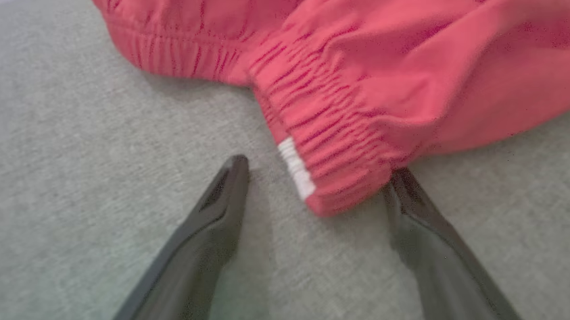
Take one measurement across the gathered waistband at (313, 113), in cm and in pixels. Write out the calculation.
Physical size ≈ 5.7 cm
Edges: (274, 38), (359, 201)
Size in the image = sqrt((359 - 274)^2 + (201 - 38)^2) = 184 px
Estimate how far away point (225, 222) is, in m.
0.079
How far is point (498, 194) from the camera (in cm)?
10.1
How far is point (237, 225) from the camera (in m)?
0.085
